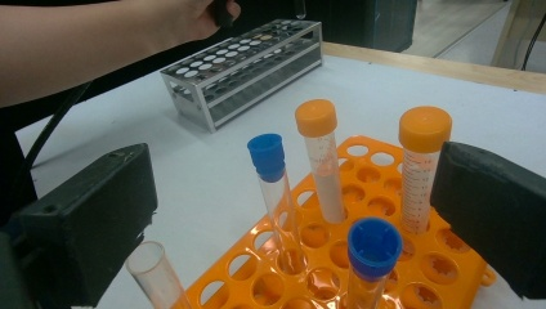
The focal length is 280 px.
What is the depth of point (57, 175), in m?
0.370
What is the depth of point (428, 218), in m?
0.162
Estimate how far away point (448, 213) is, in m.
0.082
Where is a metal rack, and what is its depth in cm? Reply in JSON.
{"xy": [249, 61], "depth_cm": 38.3}
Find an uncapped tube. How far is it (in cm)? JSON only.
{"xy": [153, 273], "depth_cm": 10.8}
